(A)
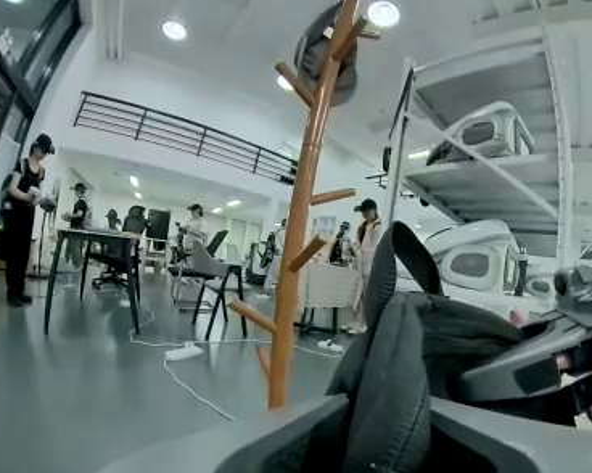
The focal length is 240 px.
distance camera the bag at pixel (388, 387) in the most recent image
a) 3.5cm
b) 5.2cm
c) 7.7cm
c
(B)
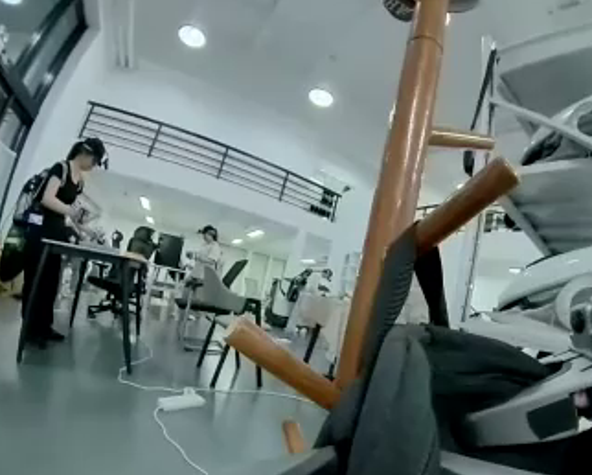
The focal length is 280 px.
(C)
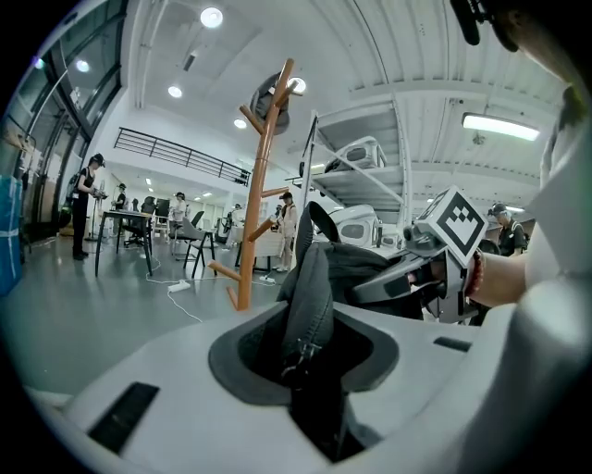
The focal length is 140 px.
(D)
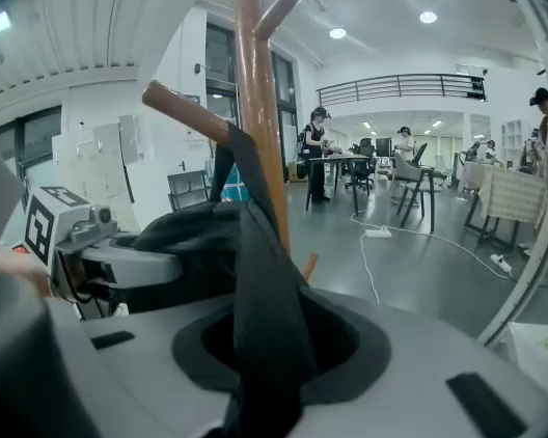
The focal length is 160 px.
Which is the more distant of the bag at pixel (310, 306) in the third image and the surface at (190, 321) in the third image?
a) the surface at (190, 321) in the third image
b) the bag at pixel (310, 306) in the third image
a
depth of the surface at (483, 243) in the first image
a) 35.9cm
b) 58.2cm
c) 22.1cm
b
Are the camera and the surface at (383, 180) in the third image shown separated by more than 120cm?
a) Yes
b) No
b
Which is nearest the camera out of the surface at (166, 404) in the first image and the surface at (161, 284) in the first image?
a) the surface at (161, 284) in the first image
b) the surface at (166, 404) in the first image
b
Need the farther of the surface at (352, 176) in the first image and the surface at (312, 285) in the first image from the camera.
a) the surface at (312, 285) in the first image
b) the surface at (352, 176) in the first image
b
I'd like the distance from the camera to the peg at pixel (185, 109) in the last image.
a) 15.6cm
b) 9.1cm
b
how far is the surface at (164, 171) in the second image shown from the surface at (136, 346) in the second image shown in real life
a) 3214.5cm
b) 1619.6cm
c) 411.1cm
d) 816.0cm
c
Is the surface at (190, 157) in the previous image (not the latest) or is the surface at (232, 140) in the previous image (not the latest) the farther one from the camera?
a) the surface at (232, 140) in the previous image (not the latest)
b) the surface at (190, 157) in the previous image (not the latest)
a
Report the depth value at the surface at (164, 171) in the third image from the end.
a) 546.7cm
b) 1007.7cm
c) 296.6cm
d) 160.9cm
a
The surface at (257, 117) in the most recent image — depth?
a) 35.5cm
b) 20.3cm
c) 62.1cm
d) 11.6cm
d
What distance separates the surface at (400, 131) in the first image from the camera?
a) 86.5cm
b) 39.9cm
a
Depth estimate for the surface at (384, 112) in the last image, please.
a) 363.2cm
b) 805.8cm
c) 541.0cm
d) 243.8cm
a
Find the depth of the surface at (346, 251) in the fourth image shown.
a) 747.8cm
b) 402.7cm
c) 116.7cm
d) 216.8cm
c
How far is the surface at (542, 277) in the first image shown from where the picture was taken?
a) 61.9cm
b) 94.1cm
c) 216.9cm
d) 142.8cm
b
